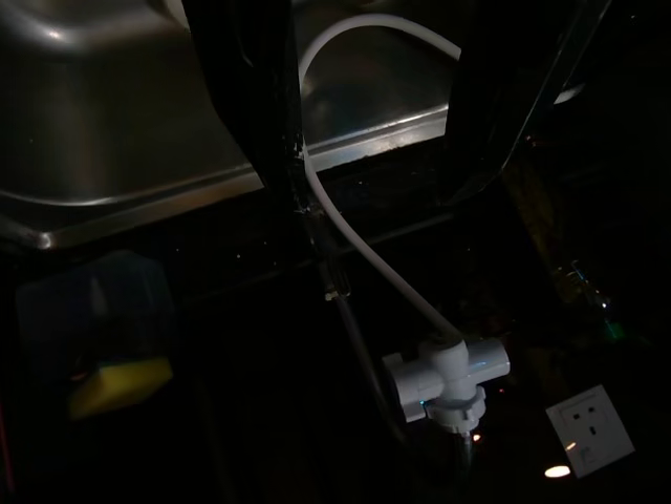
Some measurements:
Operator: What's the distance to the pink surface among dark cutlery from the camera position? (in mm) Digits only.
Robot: no pink surface among dark cutlery in this image
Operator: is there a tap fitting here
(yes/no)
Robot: yes
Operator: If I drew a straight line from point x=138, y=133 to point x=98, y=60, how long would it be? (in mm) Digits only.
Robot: 87
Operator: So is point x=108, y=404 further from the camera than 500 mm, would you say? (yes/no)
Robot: no
